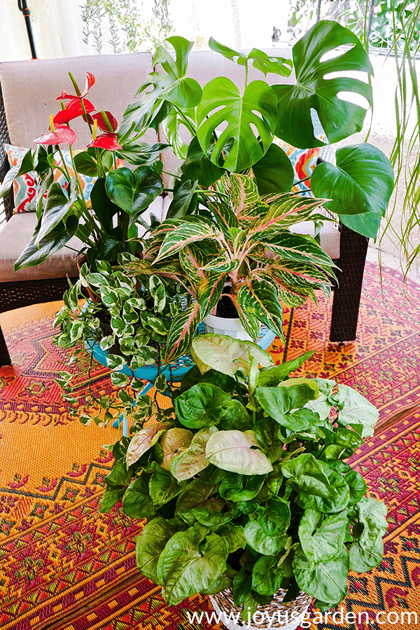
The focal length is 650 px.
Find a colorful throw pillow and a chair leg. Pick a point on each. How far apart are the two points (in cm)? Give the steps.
Colorful throw pillow: pixel (29, 183), depth ≈ 259.8 cm
Chair leg: pixel (348, 285), depth ≈ 243.4 cm
Gap across the image ≈ 130.6 cm
Depth gap = 259.8 - 243.4 = 16.4 cm
Straight-line distance = √(gap across the image² + depth gap²) = √(130.6² + 16.4²) = 131.6 cm
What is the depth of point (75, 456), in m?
2.076
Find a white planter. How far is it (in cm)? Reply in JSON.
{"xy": [227, 327], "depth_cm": 170.5}
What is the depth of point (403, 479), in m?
1.967
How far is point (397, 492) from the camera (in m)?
1.926
